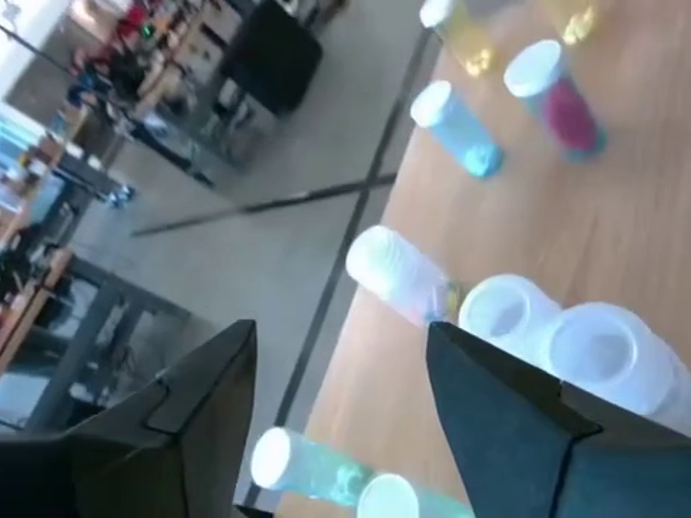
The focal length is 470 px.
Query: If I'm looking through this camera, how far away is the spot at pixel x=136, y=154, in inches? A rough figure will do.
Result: 194 inches
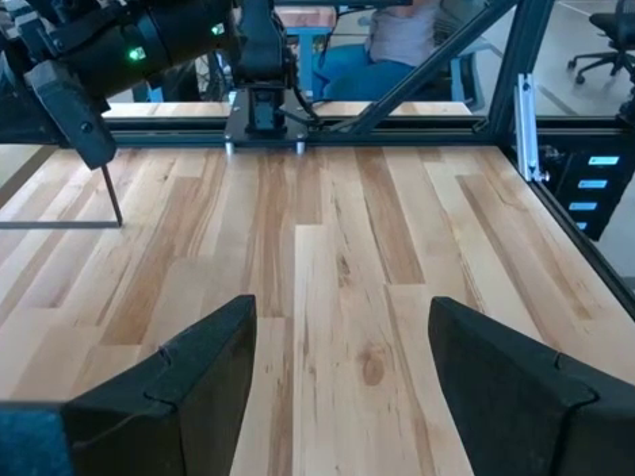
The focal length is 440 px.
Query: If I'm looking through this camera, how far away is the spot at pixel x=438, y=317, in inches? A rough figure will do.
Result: 4 inches
